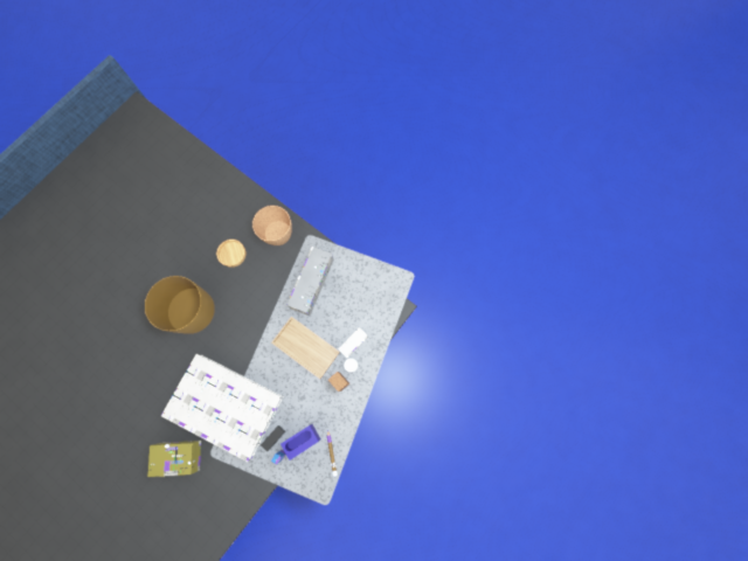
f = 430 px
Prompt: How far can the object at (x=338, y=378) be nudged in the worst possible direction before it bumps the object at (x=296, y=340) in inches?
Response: 1

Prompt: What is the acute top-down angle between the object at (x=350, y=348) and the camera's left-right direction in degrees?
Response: 46

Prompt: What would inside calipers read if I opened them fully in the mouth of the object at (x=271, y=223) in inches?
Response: 4

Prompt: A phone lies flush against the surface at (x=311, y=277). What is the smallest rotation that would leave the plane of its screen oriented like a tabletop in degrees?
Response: 0

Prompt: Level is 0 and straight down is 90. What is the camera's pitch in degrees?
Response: 76

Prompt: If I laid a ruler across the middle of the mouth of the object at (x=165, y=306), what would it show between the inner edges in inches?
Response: 5

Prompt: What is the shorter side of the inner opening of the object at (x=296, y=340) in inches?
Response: 3

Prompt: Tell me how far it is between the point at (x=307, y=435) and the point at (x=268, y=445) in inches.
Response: 4

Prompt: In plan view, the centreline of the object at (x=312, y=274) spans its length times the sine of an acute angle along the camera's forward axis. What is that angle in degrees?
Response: 69

